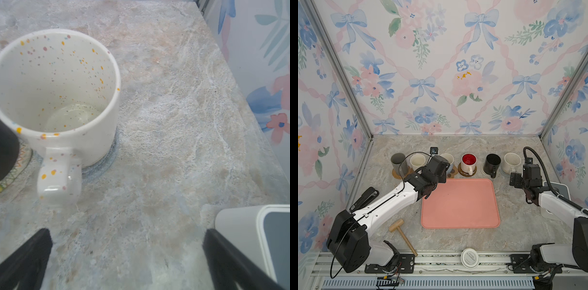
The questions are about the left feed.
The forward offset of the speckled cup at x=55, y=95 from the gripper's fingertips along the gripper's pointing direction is 12.5 cm.
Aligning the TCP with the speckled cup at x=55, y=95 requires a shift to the left.
